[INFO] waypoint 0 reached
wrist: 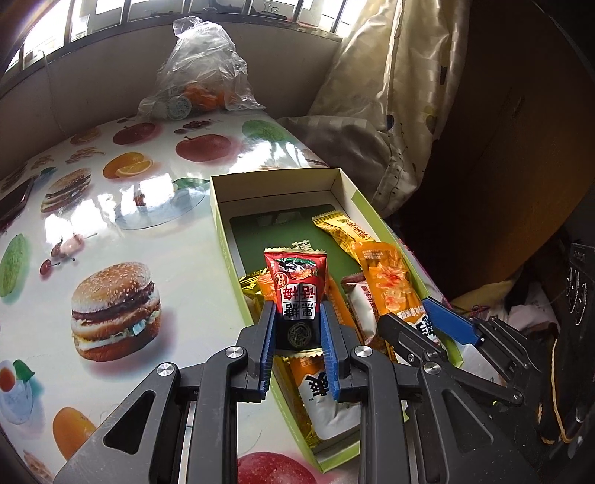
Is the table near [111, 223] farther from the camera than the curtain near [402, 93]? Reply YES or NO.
NO

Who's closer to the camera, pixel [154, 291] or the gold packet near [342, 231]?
pixel [154, 291]

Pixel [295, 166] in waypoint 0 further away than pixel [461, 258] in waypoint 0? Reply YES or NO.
NO

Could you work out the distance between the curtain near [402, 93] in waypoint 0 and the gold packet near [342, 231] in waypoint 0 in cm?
roughly 47.5 cm

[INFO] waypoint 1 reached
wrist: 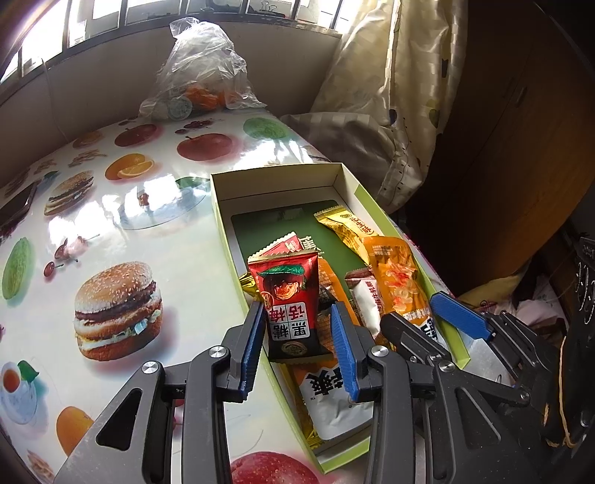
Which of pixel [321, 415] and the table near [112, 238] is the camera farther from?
the table near [112, 238]

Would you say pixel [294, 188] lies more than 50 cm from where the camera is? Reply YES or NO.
NO

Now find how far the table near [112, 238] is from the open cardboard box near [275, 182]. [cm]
roughly 18.0 cm

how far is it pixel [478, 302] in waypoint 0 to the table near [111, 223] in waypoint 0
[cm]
roughly 99.8 cm

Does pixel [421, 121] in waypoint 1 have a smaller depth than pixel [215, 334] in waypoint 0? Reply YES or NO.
NO

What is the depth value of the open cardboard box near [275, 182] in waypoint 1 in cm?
roughly 22.9 cm

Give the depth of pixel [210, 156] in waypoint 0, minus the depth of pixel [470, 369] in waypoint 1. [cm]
12.0 cm

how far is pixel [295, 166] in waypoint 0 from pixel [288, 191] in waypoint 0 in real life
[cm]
roughly 7.3 cm

